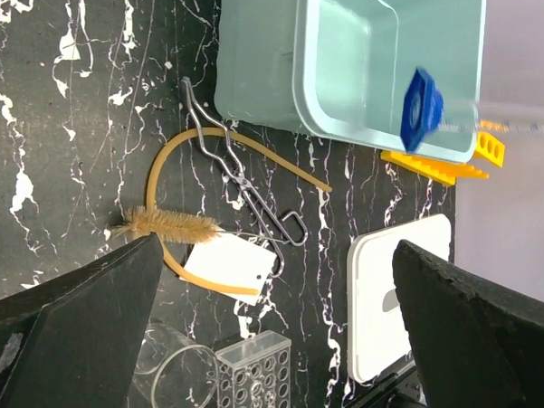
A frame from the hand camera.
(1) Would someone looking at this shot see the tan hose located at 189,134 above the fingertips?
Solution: Yes
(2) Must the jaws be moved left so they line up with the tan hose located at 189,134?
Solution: Yes
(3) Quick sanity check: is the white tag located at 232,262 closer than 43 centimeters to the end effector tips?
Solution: Yes
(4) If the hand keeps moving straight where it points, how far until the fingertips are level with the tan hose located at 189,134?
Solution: 7.4 inches
